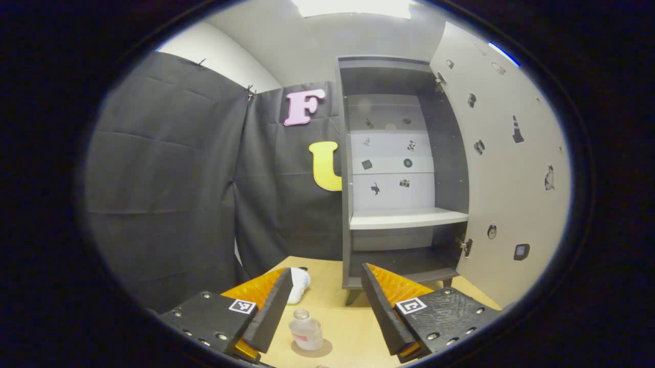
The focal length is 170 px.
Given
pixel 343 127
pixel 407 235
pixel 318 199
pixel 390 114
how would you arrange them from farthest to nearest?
pixel 318 199 → pixel 390 114 → pixel 407 235 → pixel 343 127

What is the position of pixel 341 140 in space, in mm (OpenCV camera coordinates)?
(38, -133, 402)

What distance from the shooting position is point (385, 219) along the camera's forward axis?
432 millimetres

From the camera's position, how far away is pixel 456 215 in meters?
0.347

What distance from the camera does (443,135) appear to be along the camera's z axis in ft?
1.580

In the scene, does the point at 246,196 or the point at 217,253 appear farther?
the point at 246,196

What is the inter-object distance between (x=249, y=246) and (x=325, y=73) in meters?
2.876

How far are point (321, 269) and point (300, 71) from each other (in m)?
2.969

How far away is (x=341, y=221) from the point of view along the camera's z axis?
0.874 m

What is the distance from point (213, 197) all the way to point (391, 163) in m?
0.997

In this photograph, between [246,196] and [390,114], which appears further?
[246,196]

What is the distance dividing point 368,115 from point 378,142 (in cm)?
16.8

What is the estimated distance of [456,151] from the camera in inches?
15.89

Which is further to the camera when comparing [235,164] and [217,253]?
[235,164]

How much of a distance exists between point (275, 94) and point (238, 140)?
50.8cm

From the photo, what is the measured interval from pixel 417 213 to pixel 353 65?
2.168ft

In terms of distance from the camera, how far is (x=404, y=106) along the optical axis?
673 millimetres

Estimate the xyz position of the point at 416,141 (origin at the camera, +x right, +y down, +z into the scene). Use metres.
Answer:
(0.417, -0.237, 0.655)

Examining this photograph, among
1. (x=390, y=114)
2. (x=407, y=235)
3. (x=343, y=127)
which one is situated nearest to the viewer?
(x=343, y=127)

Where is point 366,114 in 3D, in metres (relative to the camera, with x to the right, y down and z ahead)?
(0.197, -0.401, 0.717)

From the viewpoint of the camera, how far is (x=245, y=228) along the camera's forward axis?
97.4 centimetres

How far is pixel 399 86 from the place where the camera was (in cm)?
58.5

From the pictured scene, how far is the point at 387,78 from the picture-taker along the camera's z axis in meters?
0.528
